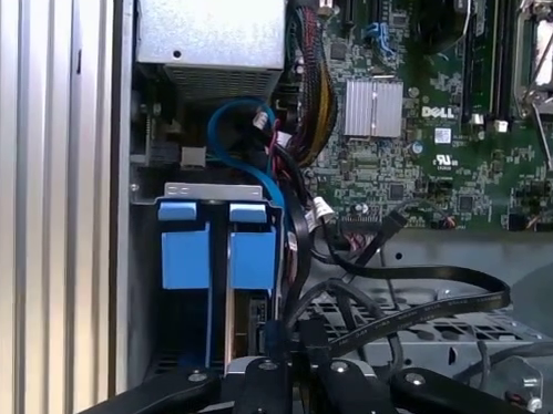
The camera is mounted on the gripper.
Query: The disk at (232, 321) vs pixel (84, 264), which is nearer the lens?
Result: That would be the disk at (232, 321).
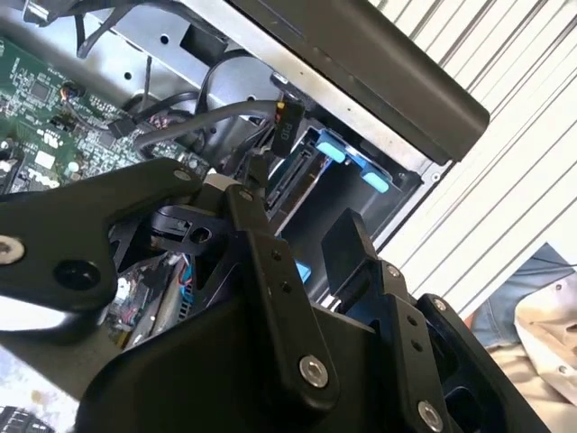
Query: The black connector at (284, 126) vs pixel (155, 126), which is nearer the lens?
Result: That would be the black connector at (284, 126).
